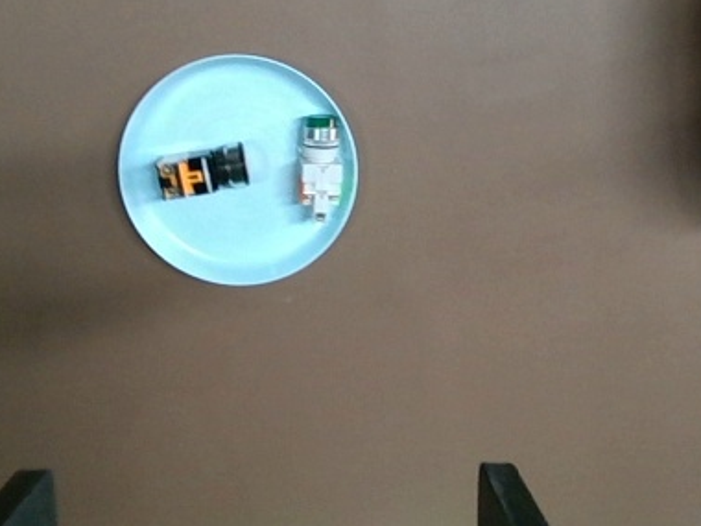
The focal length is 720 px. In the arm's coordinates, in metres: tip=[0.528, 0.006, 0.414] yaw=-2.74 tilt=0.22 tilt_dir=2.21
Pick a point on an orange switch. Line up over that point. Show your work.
Orange switch: pixel (201, 172)
Where the gripper would land: (274, 130)
Gap right in the image: about -0.056 m
Gap up in the image: about -0.026 m
Image right, in the arm's axes = (cos(yaw), sin(yaw)) = (cos(-2.74), sin(-2.74)) = (-0.920, -0.391)
Image up, in the arm's axes = (-sin(yaw), cos(yaw)) = (0.391, -0.920)
Move = gap right * image right + gap up * image up = -0.056 * (-0.920, -0.391) + (-0.026) * (0.391, -0.920) = (0.041, 0.046) m
New position = tip + move = (0.528, 0.006) + (0.041, 0.046) = (0.569, 0.052) m
Length of the move = sqrt(0.041^2 + 0.046^2) = 0.062 m
Lined up to begin with (within 0.02 m)? 0.062 >= 0.02, so no
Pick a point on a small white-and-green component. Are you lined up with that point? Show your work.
Small white-and-green component: pixel (320, 161)
Where the gripper would land: (274, 130)
Gap right in the image: about 0.034 m
Gap up in the image: about -0.020 m
Image right, in the arm's axes = (cos(yaw), sin(yaw)) = (cos(-2.74), sin(-2.74)) = (-0.920, -0.391)
Image up, in the arm's axes = (-sin(yaw), cos(yaw)) = (0.391, -0.920)
Move = gap right * image right + gap up * image up = 0.034 * (-0.920, -0.391) + (-0.020) * (0.391, -0.920) = (-0.039, 0.005) m
New position = tip + move = (0.528, 0.006) + (-0.039, 0.005) = (0.489, 0.011) m
Length of the move = sqrt((-0.039)^2 + 0.005^2) = 0.039 m
Lined up (within 0.02 m)? 0.039 >= 0.02, so no
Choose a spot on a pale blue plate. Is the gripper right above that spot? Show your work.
Pale blue plate: pixel (203, 242)
Where the gripper would land: (274, 130)
Gap right in the image: about -0.062 m
Gap up in the image: about -0.091 m
Image right, in the arm's axes = (cos(yaw), sin(yaw)) = (cos(-2.74), sin(-2.74)) = (-0.920, -0.391)
Image up, in the arm's axes = (-sin(yaw), cos(yaw)) = (0.391, -0.920)
Move = gap right * image right + gap up * image up = -0.062 * (-0.920, -0.391) + (-0.091) * (0.391, -0.920) = (0.021, 0.108) m
New position = tip + move = (0.528, 0.006) + (0.021, 0.108) = (0.549, 0.114) m
Length of the move = sqrt(0.021^2 + 0.108^2) = 0.110 m
Lined up (within 0.02 m)? 0.110 >= 0.02, so no
